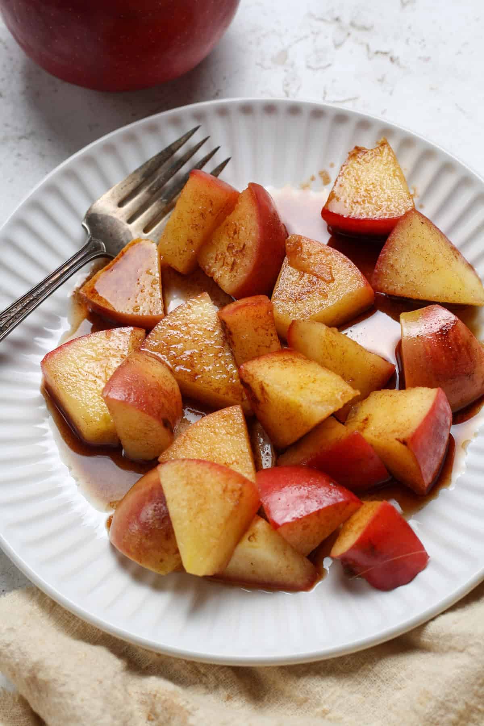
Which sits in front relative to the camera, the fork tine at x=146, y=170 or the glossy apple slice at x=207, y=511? The glossy apple slice is closer.
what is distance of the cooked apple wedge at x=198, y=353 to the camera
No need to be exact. Approximately 42 centimetres.
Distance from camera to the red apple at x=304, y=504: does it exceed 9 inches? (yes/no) yes
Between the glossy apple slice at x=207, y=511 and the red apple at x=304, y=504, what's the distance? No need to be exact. They're about 3 centimetres apart.
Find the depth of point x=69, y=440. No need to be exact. 42 centimetres from the camera.
